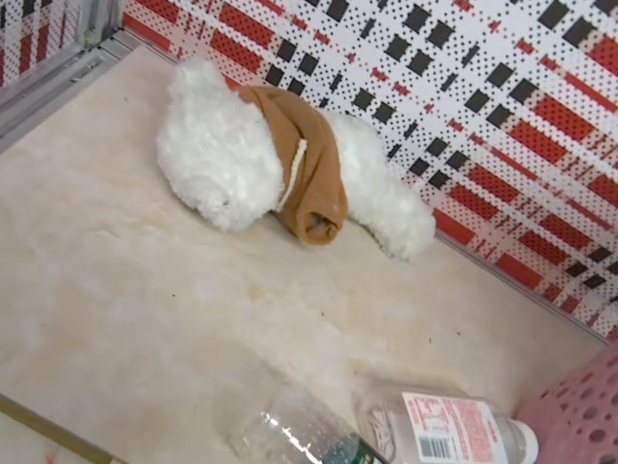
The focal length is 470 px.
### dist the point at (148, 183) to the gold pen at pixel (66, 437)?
Looks like 23.7 cm.

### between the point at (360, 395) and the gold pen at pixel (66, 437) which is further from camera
Looks like the point at (360, 395).

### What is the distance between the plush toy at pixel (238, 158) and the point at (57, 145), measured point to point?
I get 17.2 cm.

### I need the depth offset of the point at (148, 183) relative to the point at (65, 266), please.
The point at (148, 183) is 9.8 cm farther back.

